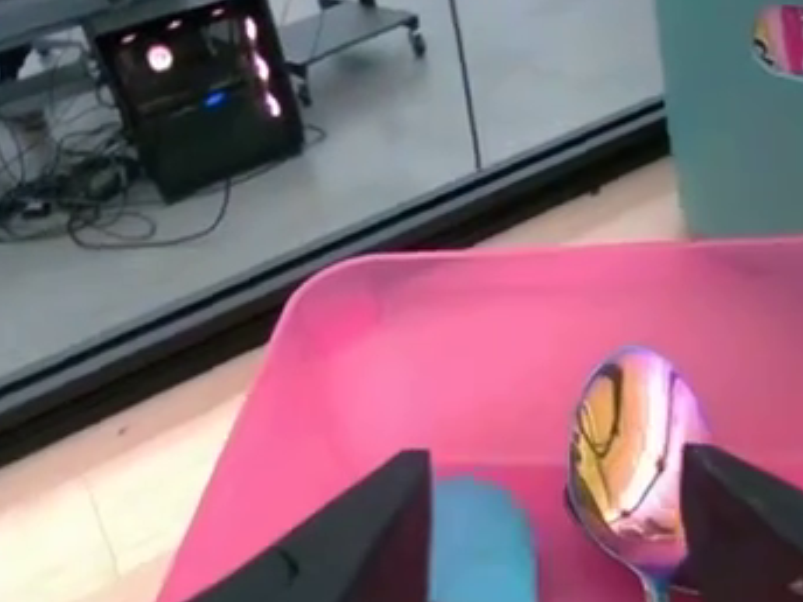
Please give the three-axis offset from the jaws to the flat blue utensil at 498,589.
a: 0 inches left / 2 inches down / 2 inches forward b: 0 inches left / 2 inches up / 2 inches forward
a
